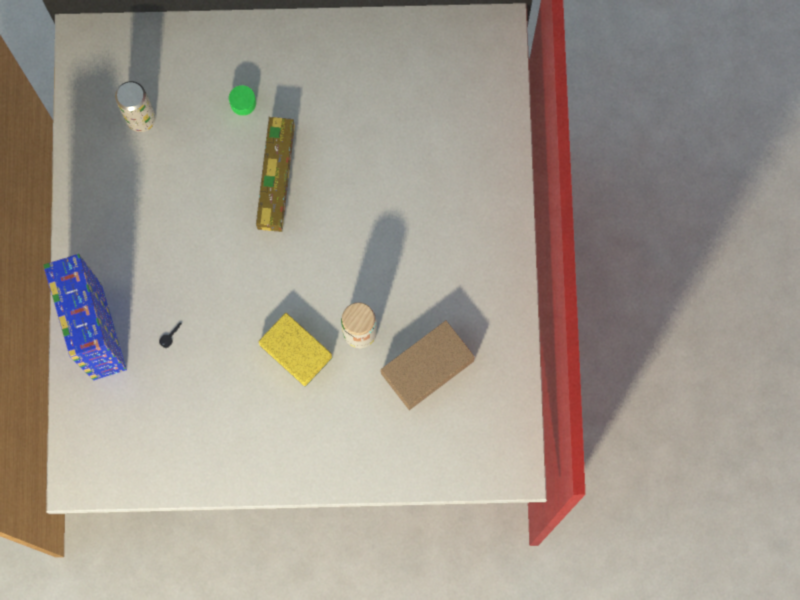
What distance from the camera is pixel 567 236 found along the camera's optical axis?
3.024 meters

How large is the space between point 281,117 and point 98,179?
345 millimetres

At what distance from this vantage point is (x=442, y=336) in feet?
10.220

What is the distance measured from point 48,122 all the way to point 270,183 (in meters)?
0.913

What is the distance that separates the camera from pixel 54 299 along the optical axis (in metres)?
2.945

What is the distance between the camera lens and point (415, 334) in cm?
316.7

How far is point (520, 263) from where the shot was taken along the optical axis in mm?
3193

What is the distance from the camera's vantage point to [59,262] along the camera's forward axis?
2.958 m

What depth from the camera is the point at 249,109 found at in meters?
3.230

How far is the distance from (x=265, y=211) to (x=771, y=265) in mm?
1427

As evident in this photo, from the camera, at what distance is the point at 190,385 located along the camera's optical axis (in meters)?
3.149

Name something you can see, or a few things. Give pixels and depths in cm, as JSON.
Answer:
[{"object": "box", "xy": [84, 317], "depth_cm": 293.8}, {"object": "jar", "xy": [359, 325], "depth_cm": 304.6}]

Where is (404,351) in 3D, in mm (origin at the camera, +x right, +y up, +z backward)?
(8, -88, -3110)

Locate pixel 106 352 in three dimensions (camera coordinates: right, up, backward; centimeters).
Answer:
(-48.3, -8.6, -297.7)

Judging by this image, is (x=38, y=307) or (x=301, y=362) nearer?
(x=301, y=362)

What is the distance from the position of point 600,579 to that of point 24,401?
4.281ft
